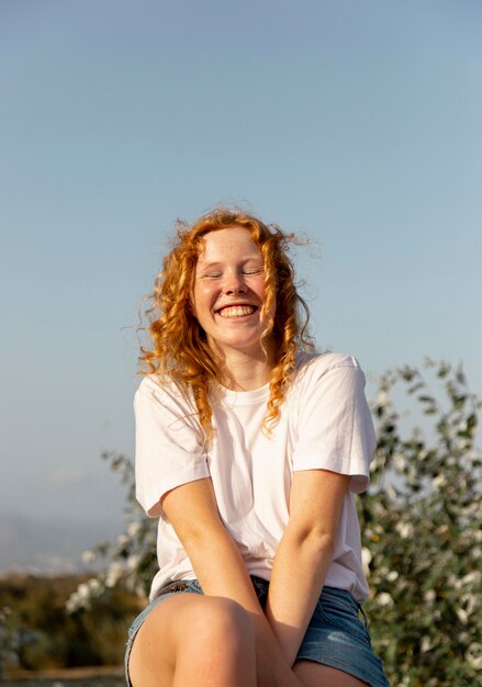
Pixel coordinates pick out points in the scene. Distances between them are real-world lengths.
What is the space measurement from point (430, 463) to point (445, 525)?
30cm

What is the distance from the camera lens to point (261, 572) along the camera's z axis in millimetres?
2357

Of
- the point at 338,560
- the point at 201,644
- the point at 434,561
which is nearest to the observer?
the point at 201,644

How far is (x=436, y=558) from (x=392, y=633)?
426 mm

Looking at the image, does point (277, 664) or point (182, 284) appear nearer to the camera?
point (277, 664)

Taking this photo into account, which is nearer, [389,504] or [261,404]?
[261,404]

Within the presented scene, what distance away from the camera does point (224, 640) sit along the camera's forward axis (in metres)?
1.86

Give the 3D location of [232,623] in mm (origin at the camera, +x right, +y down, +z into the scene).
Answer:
(-17, 528, 1879)

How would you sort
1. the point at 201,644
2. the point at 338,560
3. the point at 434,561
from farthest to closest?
the point at 434,561 → the point at 338,560 → the point at 201,644

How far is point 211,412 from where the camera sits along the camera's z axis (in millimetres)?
2531

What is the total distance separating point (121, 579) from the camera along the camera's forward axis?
4918 mm

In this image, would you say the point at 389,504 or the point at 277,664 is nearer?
the point at 277,664

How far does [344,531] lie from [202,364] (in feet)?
1.88

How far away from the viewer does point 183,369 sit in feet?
8.59

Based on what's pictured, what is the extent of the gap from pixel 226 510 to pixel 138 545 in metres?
2.56

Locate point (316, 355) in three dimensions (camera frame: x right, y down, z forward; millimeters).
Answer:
(198, 30, 2604)

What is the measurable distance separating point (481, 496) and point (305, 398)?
6.95ft

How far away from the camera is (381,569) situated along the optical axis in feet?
13.8

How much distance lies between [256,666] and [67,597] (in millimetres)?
6495

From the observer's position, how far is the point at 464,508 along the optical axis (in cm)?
434

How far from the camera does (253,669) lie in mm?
1903

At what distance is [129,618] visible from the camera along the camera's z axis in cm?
766

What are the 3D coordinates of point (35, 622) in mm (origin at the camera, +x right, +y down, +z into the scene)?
(-1604, 2183, 7793)
